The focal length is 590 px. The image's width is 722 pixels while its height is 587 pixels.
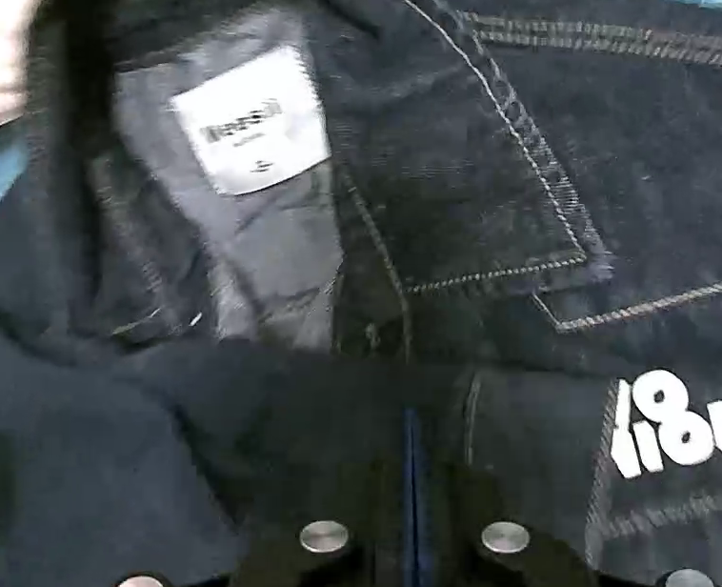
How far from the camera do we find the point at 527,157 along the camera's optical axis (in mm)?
185

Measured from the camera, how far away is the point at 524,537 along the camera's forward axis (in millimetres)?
77

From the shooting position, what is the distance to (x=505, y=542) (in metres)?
0.076

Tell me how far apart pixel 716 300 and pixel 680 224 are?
27mm

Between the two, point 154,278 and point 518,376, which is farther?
point 154,278

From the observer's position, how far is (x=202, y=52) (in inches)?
8.28

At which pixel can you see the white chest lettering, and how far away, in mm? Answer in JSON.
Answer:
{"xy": [689, 428], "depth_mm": 153}

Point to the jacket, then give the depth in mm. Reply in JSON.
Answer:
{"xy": [689, 190], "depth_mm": 165}

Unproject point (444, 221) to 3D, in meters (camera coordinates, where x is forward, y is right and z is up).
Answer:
(0.193, 0.027, 0.024)

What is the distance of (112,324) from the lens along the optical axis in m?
0.237

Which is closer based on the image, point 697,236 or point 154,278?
point 697,236

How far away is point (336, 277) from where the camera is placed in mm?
208

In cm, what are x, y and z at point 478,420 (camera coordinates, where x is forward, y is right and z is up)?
(17.8, 3.6, -4.0)

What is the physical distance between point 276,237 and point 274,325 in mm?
32

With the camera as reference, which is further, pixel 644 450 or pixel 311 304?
pixel 311 304

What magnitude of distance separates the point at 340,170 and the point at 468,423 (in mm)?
98

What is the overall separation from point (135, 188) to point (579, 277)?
177mm

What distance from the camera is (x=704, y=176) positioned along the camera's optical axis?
16.4 centimetres

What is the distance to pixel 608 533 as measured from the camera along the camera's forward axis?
0.156 m
